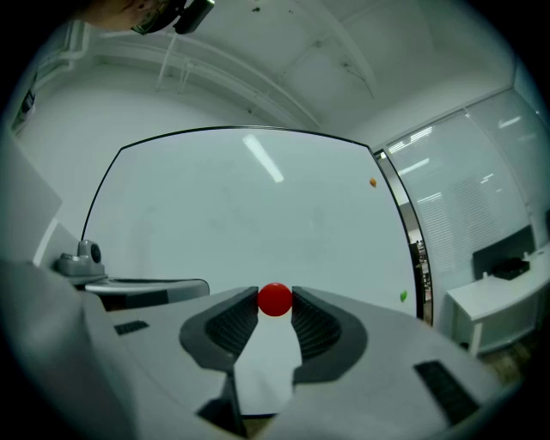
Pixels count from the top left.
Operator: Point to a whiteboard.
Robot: (x=224, y=224)
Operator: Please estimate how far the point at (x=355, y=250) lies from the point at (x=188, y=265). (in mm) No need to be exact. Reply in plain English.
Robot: I get 401 millimetres.
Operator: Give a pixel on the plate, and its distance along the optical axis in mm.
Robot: No plate in view, so I can't say.
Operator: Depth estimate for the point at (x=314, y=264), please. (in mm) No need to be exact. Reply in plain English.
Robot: The depth is 279 millimetres.
